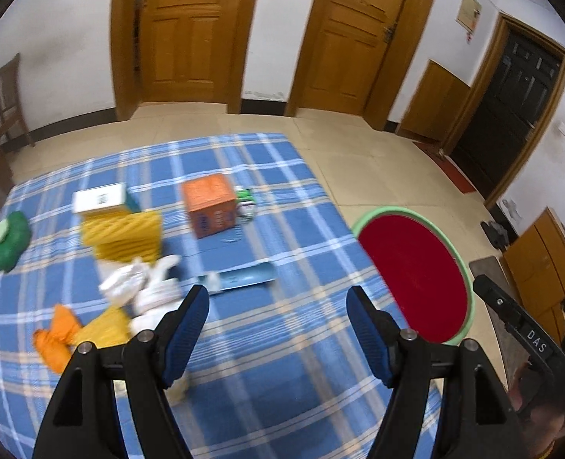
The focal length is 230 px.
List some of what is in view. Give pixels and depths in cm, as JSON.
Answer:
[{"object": "orange box", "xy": [209, 204], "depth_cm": 21.0}, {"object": "white box", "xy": [99, 198], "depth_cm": 14.0}, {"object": "flat blue packet", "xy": [245, 276], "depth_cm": 20.9}, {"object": "small green-white wrapper", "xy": [245, 204], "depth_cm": 25.7}, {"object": "blue plaid tablecloth", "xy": [268, 375], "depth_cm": 16.6}]

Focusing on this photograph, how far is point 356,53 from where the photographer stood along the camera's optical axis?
5.013 ft

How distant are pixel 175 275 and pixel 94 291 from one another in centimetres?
9.3

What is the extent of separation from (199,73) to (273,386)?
198.7 cm

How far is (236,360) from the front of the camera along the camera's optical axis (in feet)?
0.556

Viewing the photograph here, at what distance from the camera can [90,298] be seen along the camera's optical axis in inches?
6.50

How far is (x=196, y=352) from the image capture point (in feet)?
0.546

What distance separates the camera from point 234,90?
1450mm

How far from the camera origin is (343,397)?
15.9 centimetres

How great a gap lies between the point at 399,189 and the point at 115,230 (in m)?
1.555

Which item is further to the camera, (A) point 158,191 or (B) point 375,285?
(A) point 158,191

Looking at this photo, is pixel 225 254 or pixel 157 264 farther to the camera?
pixel 225 254

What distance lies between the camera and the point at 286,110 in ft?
5.466

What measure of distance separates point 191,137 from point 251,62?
671mm

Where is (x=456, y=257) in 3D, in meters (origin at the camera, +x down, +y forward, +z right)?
(0.049, 0.327, 0.308)

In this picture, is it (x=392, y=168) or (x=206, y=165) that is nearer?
(x=206, y=165)

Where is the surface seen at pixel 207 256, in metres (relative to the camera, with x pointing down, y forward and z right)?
(0.027, 0.226, -0.075)

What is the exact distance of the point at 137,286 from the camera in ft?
0.480
